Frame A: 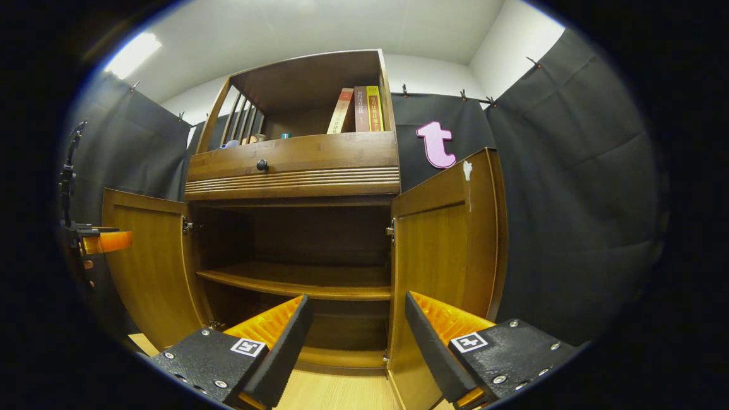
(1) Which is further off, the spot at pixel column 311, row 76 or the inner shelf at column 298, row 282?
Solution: The spot at pixel column 311, row 76
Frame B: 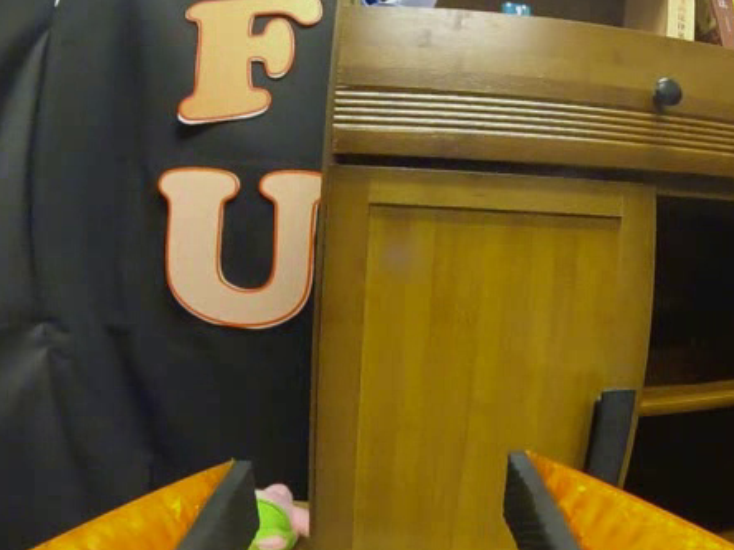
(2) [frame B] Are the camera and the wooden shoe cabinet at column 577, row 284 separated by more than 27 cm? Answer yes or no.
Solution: Yes
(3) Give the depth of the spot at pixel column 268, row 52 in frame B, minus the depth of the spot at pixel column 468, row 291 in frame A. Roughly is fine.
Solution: 79 cm
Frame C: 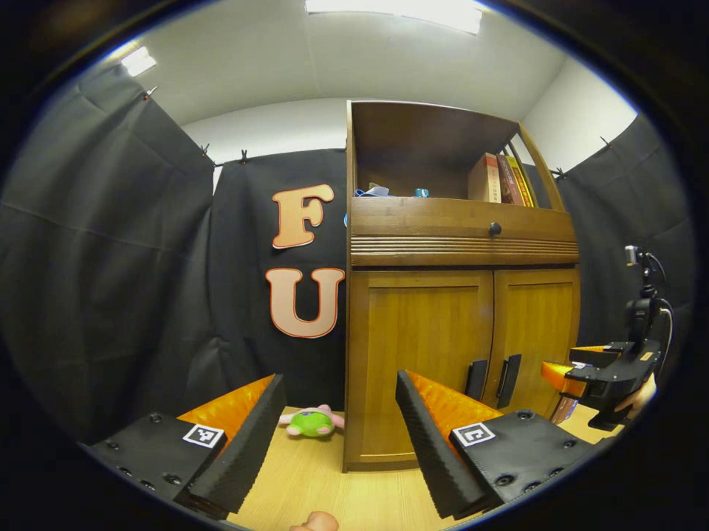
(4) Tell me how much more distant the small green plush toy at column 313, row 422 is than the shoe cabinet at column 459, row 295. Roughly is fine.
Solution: 17 cm
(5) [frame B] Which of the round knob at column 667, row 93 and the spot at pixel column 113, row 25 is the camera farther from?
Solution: The spot at pixel column 113, row 25
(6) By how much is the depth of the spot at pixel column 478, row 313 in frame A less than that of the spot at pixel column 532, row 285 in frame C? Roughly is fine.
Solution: 28 cm
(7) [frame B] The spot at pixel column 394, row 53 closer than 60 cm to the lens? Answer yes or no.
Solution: Yes
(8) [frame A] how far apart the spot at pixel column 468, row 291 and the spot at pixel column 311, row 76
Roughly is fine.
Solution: 87 cm
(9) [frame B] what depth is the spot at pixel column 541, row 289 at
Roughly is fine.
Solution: 41 cm
